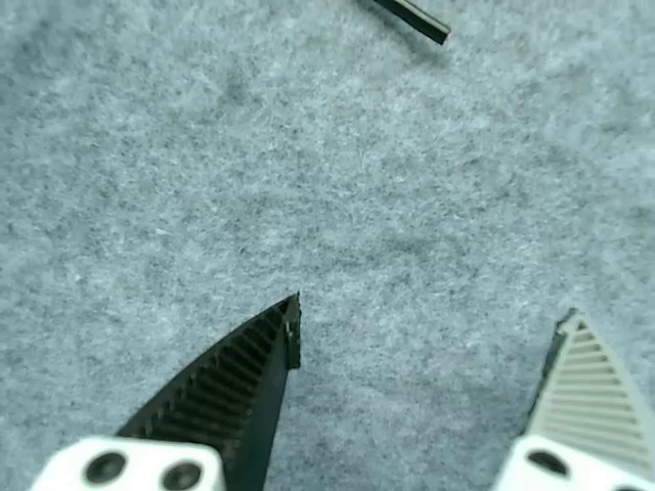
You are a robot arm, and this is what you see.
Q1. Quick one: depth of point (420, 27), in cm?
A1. 11.0 cm

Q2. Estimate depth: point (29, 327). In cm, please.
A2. 14.2 cm

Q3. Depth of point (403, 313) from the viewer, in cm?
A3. 13.4 cm

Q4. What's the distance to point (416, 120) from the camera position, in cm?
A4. 12.1 cm

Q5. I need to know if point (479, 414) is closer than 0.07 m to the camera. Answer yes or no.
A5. no

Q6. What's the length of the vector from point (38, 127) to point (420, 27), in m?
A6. 0.106 m

